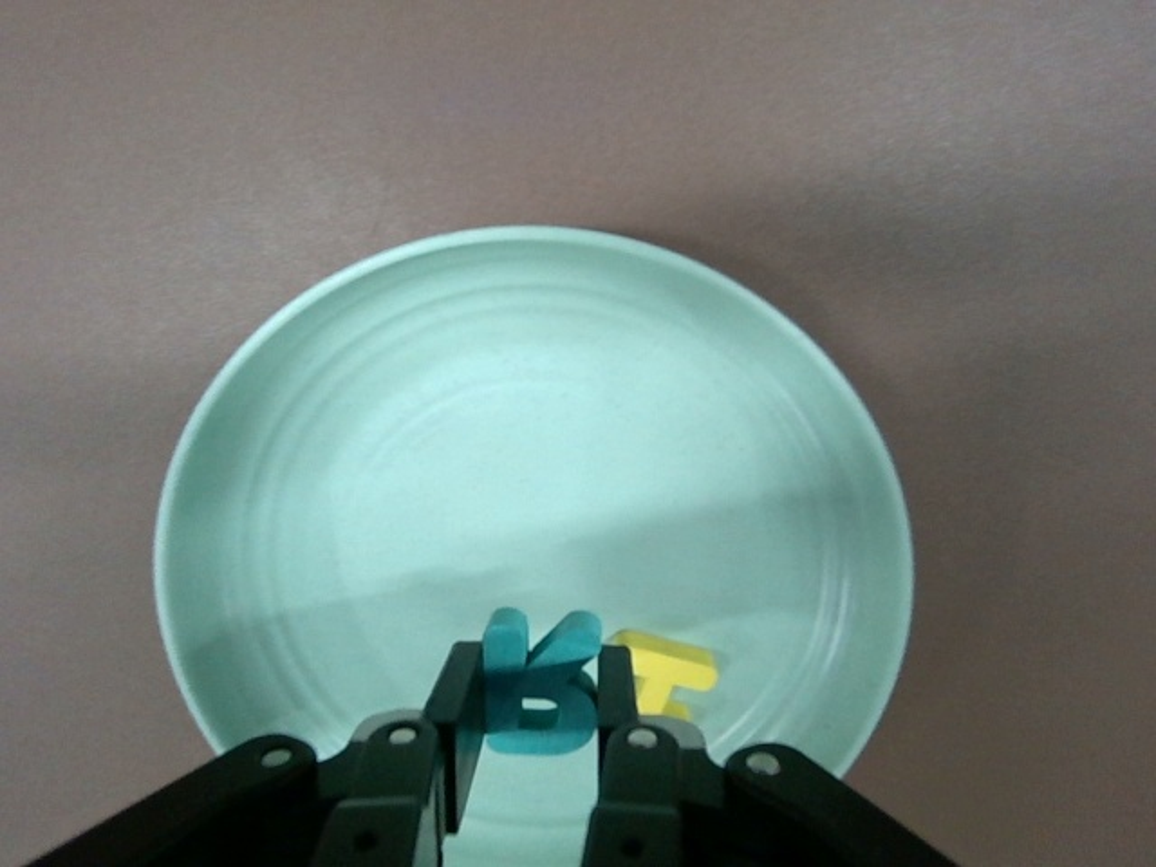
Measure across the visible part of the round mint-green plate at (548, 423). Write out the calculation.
Actual size: about 18.4 cm
Edge pixels: (167, 481), (903, 507)
Size in pixels = sqrt((903 - 167)^2 + (507 - 481)^2) = 736 px
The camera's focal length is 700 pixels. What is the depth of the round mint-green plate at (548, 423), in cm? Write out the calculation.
Depth = focal length * actual size / size in pixels = 700 * 18.4 / 736 = 17.5 cm
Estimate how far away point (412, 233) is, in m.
0.186
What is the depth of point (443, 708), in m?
0.131
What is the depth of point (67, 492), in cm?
20.6
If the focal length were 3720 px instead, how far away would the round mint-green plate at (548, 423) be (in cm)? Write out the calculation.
Depth = focal length * actual size / size in pixels = 3720 * 18.4 / 736 = 93.0 cm
